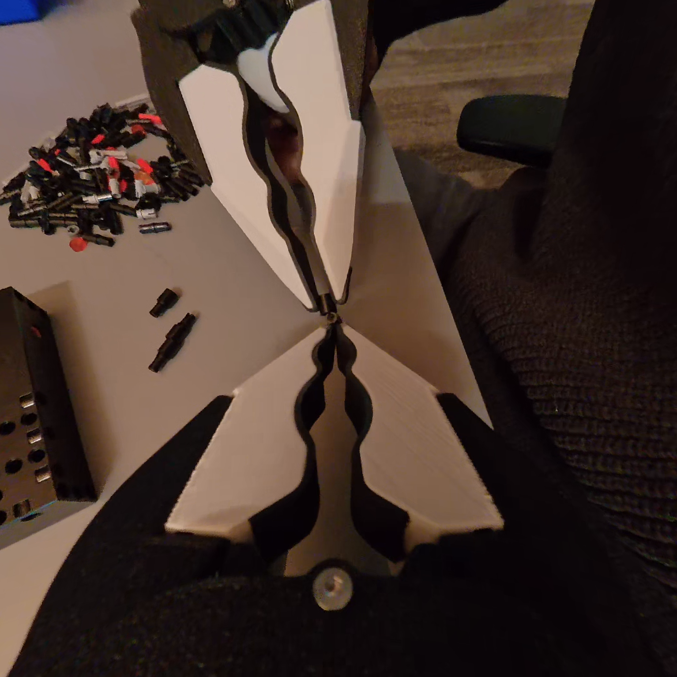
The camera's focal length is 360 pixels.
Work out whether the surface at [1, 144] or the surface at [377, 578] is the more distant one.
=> The surface at [1, 144]
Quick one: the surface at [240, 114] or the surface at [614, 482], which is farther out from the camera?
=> The surface at [240, 114]
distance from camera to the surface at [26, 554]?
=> 0.137 meters
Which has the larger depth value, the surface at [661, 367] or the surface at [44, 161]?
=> The surface at [44, 161]
